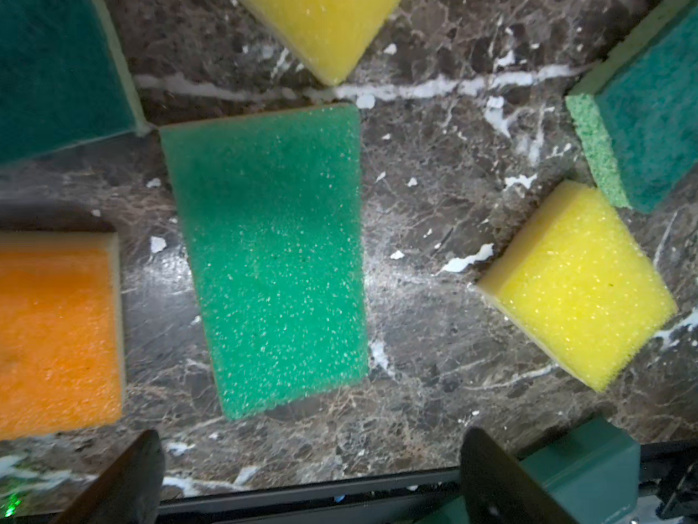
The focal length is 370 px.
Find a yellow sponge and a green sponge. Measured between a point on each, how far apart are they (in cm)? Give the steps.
Yellow sponge: pixel (575, 283), depth ≈ 19.4 cm
Green sponge: pixel (261, 174), depth ≈ 13.4 cm
Gap in the image plane ≈ 16.2 cm
Depth gap = 19.4 - 13.4 = 6.0 cm
Distance = √(gap in the image plane² + depth gap²) = √(16.2² + 6.0²) = 17.3 cm
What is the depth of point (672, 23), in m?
0.162
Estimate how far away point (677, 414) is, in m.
0.312
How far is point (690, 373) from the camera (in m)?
0.297
